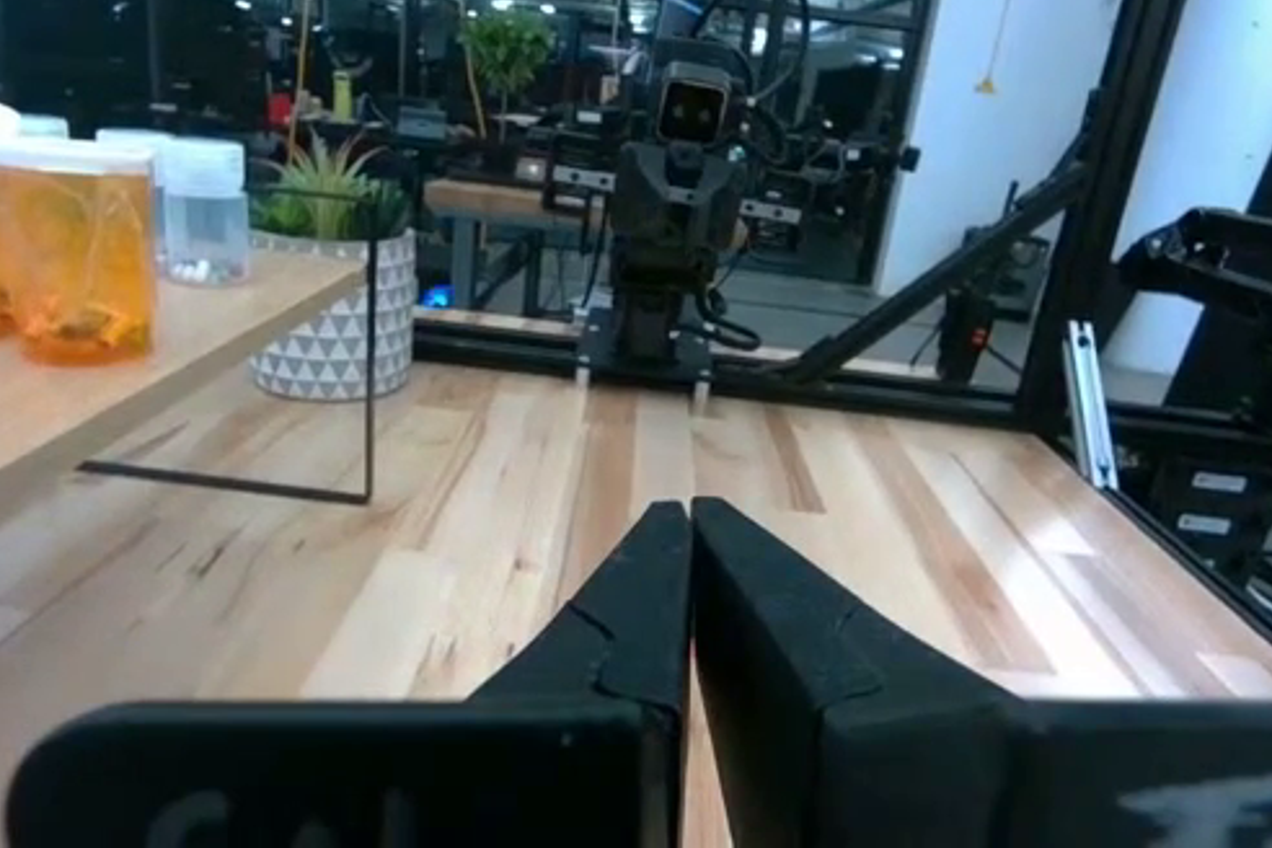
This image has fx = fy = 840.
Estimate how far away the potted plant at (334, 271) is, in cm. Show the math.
Real size ≈ 19.2 cm
Edges: (332, 399), (336, 149)
Size in the image = √((336 − 332)² + (399 − 149)²) = 250 px
Depth = focal length × real size / size in the image = 840 × 19.2 / 250 = 64.5 cm
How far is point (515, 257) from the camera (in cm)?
251.0
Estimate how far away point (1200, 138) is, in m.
3.14
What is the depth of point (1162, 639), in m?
0.46
